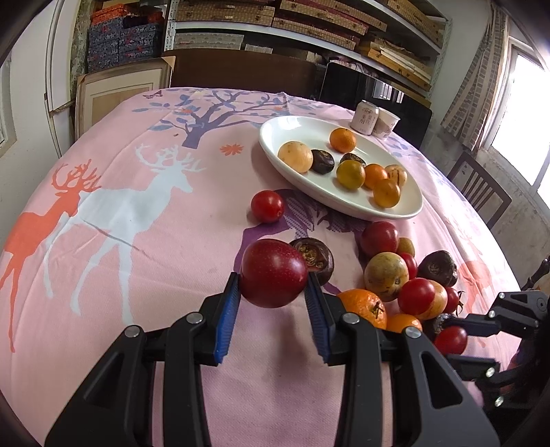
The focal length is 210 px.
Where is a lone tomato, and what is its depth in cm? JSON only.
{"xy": [267, 206], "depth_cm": 18.3}
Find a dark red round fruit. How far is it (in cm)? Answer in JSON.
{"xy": [272, 265], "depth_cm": 10.2}
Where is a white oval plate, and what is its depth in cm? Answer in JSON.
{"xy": [273, 136], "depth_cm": 28.4}
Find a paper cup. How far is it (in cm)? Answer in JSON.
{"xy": [387, 124], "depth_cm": 48.0}
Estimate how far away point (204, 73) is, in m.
0.907
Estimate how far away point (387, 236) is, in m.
0.171
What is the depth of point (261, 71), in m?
0.965
